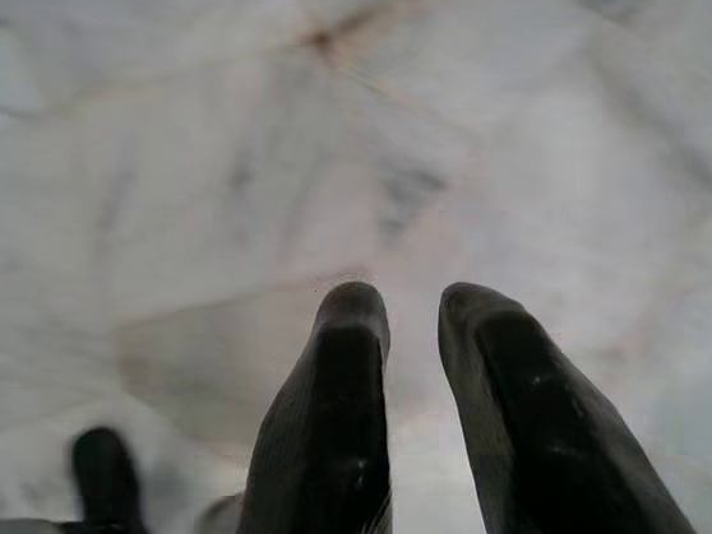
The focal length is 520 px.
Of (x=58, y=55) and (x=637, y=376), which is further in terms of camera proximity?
(x=58, y=55)

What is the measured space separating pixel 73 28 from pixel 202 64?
0.23 meters

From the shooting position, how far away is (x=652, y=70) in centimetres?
74.9

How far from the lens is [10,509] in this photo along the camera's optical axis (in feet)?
2.22

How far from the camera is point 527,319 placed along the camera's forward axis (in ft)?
0.25

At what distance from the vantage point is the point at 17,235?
77.4cm

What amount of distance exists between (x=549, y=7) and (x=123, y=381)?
0.81 m

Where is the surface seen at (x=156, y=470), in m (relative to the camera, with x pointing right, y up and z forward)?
(-0.258, -0.264, 0.663)

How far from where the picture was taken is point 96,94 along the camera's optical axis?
0.79 meters

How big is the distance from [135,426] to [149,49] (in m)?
0.56

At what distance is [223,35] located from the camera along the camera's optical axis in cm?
76.8

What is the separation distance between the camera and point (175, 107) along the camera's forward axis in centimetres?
76.3

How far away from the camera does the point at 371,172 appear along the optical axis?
682 millimetres

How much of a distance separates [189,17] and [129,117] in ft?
0.59

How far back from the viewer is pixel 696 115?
74.3 cm

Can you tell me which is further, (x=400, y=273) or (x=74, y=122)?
(x=74, y=122)

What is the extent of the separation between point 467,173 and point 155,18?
1.764 ft

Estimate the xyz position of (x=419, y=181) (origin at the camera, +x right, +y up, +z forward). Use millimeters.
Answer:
(84, 112, 679)

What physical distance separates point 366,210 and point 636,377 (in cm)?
40.0

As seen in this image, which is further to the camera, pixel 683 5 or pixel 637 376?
pixel 683 5

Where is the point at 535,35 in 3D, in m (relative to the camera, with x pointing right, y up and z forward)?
(0.260, 0.337, 0.742)
